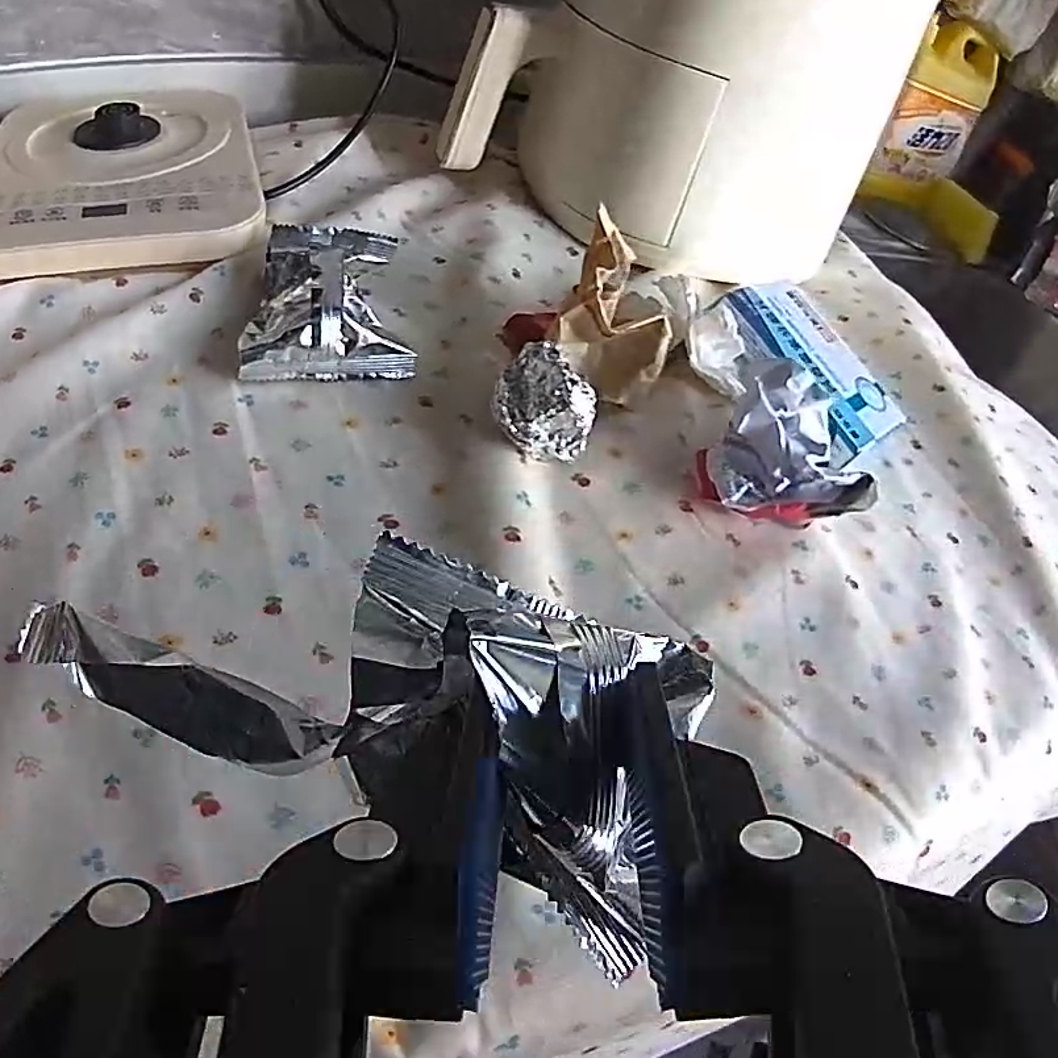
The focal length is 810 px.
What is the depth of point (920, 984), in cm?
6.1
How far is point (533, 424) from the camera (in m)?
0.318
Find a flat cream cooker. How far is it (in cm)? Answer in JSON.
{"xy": [108, 203], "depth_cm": 35.4}
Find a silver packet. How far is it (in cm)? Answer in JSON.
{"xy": [325, 308], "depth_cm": 32.7}
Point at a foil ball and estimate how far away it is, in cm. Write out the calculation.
Location: (549, 420)
Opposite edges: (509, 364), (583, 452)
Span in the image = √((583 - 509)² + (452 - 364)²) = 115 px
True span ≈ 4.6 cm
Depth = focal length × true span / span in the image = 810 × 4.6 / 115 = 32.4 cm
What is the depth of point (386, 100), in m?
0.551
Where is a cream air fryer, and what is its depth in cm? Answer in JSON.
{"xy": [720, 130], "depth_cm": 41.7}
